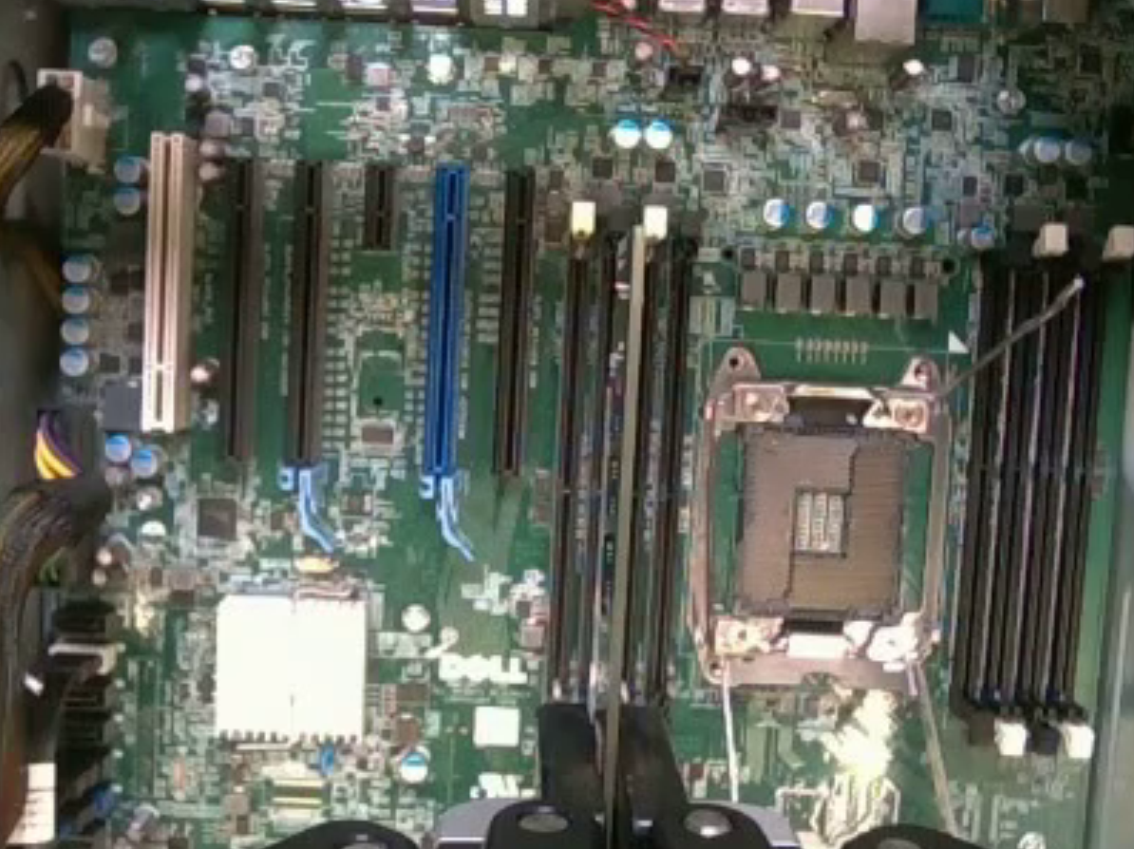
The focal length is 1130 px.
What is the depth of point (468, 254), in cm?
33.4
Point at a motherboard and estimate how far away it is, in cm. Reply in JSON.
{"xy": [511, 371], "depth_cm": 33.2}
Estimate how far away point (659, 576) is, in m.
0.338
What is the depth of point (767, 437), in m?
0.336
